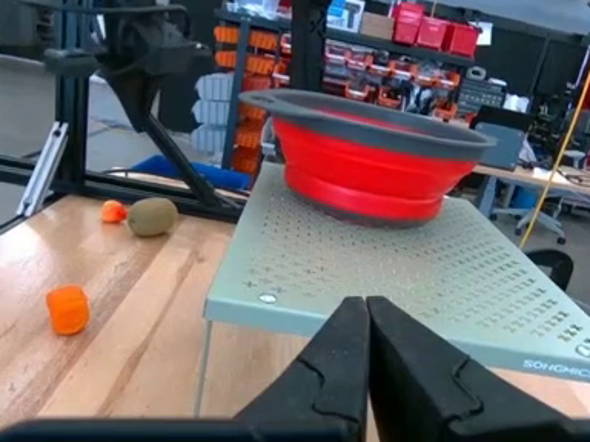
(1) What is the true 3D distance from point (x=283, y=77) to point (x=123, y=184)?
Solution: ~185.9 cm
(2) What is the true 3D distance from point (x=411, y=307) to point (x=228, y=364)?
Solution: ~22.7 cm
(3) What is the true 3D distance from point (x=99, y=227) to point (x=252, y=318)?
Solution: ~49.6 cm
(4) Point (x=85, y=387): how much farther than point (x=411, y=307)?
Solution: ~11.6 cm
